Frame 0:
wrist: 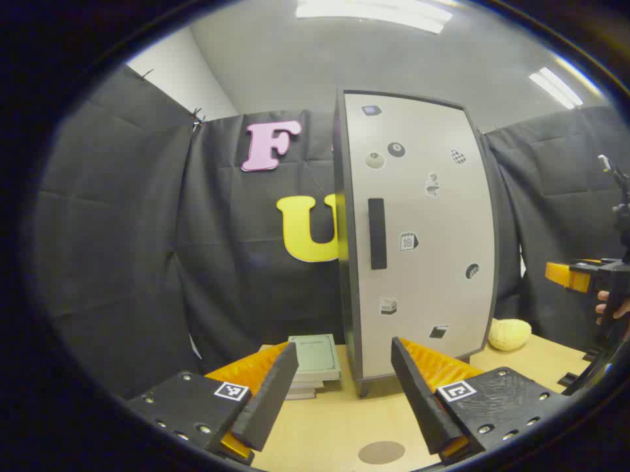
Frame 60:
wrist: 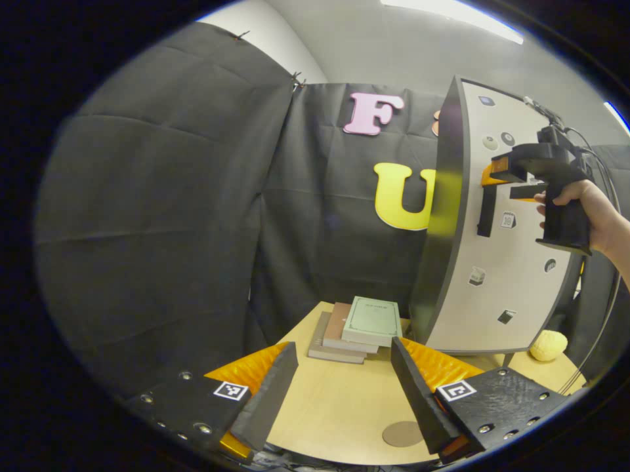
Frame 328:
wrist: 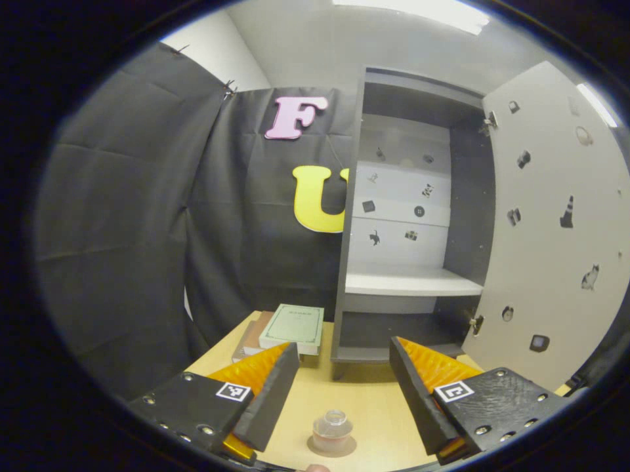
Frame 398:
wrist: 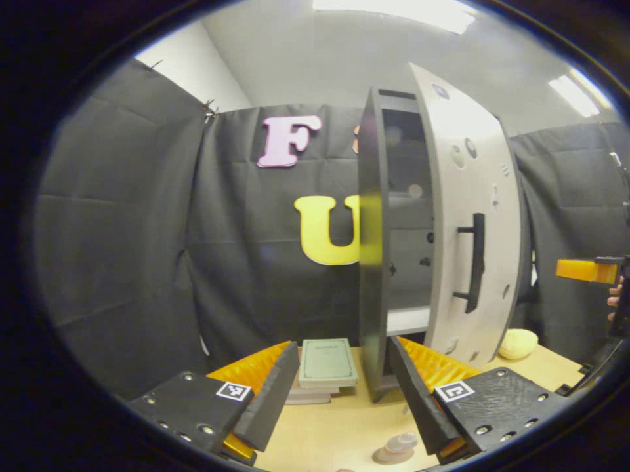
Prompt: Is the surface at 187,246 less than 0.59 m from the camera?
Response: nope

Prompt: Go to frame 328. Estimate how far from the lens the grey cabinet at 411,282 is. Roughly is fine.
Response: 0.48 m

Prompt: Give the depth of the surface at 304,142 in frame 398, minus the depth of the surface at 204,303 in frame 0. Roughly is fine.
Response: 0.13 m

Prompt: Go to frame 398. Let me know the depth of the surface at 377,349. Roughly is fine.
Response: 0.41 m

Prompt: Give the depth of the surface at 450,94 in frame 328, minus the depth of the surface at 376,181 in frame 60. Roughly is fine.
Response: -0.52 m

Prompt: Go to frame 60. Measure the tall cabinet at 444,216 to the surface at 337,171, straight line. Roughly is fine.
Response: 0.58 m

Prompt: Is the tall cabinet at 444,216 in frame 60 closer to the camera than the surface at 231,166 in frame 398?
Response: yep

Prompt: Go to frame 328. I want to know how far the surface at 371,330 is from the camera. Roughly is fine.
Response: 0.56 m

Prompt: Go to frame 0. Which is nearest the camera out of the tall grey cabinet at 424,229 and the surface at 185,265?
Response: the tall grey cabinet at 424,229

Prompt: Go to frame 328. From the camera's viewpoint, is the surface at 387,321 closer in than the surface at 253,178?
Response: yep

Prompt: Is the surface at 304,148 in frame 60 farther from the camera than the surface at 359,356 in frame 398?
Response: yep

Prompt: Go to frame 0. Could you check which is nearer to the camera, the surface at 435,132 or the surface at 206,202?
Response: the surface at 435,132

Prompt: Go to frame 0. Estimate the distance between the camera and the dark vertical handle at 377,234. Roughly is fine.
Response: 0.37 m

